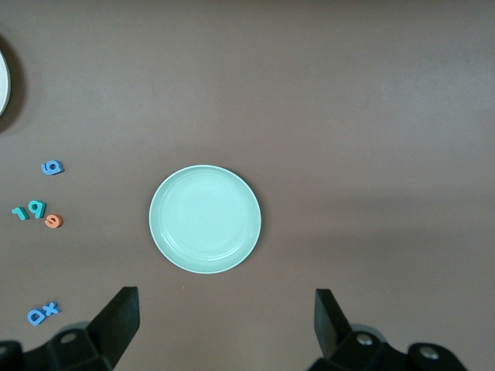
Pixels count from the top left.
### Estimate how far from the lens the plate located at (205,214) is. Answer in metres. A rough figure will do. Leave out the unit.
0.55

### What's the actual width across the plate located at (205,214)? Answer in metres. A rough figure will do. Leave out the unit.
0.20

